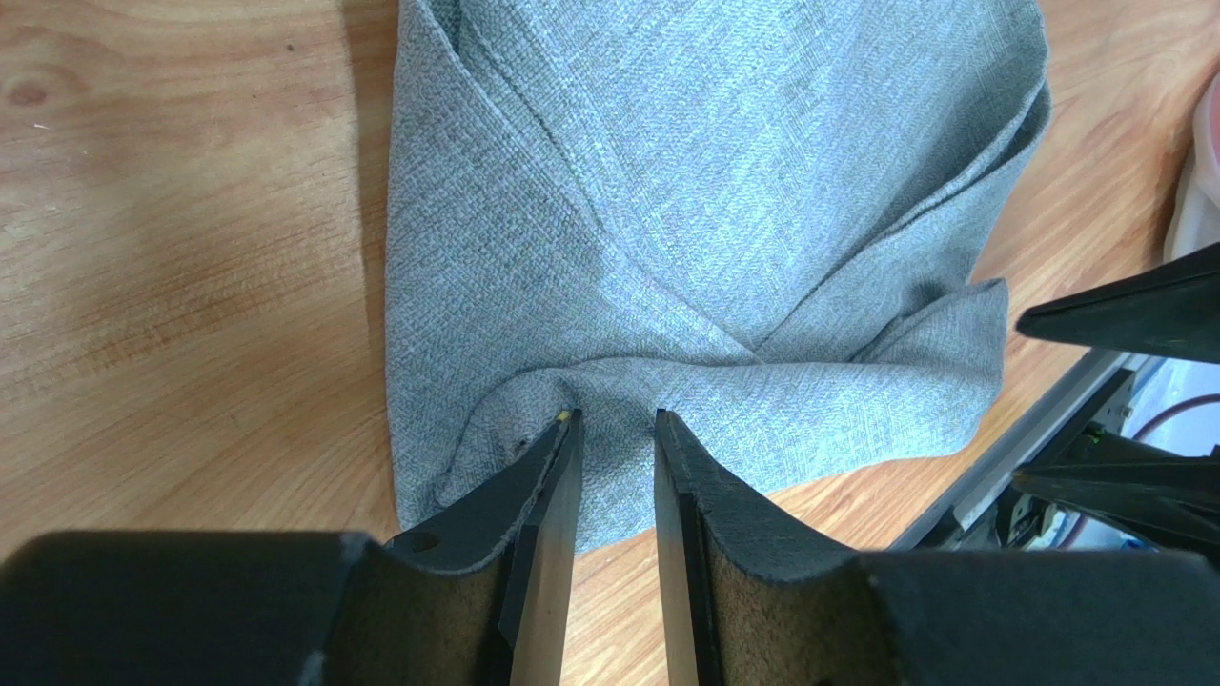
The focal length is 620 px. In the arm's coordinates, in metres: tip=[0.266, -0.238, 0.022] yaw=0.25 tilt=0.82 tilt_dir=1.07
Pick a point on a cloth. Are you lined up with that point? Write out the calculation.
Cloth: pixel (705, 177)
Spot straight below the gripper: (598, 417)
Offset right in the picture ≈ 0.040 m
Offset up in the picture ≈ 0.057 m
Picture right, in the arm's axes = (cos(yaw), sin(yaw)) = (cos(0.25), sin(0.25)) = (0.969, 0.247)
Picture up, in the arm's axes = (-sin(yaw), cos(yaw)) = (-0.247, 0.969)
Move = offset right × picture right + offset up × picture up = 0.040 × (0.969, 0.247) + 0.057 × (-0.247, 0.969) = (0.025, 0.065) m
Goal = tip + move = (0.266, -0.238) + (0.025, 0.065) = (0.291, -0.173) m
Distance to move = √(0.025² + 0.065²) = 0.070 m
Lined up (within 0.02 m)? 0.070 ≥ 0.02, so no
